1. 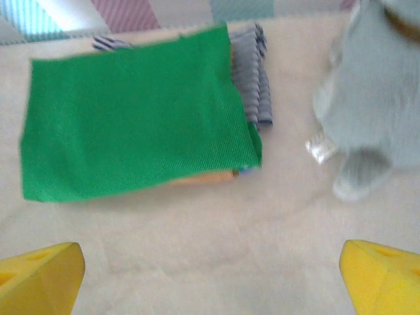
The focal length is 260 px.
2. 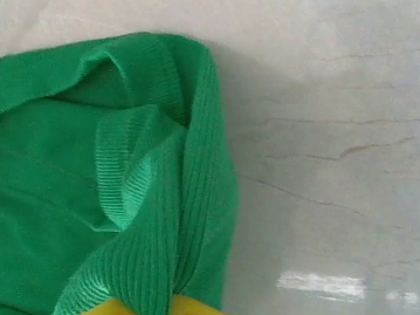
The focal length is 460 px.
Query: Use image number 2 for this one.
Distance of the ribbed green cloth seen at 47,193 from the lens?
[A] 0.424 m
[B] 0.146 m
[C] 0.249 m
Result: [C]
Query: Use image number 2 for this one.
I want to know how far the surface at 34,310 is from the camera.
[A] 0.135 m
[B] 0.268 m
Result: [B]
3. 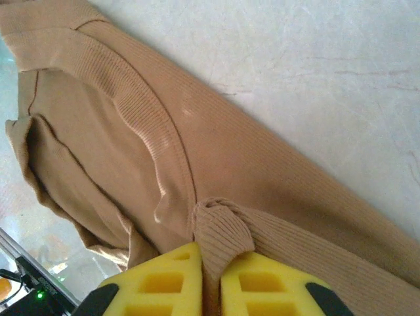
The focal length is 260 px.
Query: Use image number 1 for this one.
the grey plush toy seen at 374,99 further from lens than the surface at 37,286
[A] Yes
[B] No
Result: [A]
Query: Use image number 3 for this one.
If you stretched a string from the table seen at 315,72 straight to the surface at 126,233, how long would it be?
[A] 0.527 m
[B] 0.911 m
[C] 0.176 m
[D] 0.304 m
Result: [C]
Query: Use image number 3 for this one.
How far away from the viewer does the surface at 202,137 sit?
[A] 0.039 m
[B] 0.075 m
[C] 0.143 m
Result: [C]
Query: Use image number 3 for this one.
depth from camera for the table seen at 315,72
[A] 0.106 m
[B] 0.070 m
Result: [A]
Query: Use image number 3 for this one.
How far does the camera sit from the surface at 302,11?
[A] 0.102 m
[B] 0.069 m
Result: [A]
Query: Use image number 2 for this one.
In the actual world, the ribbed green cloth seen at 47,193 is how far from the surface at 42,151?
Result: 0.024 m.
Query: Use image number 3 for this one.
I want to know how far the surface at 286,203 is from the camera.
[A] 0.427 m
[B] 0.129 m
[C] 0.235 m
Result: [B]
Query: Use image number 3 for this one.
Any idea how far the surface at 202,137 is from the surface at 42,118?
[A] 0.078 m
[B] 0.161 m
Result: [B]
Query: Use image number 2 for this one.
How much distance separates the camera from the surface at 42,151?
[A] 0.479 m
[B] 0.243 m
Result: [B]
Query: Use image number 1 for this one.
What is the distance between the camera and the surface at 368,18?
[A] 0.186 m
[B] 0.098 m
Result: [A]
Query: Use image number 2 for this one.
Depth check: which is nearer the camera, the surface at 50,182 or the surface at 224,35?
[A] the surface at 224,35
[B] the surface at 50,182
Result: [A]
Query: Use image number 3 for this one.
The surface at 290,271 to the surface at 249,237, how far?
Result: 0.019 m.
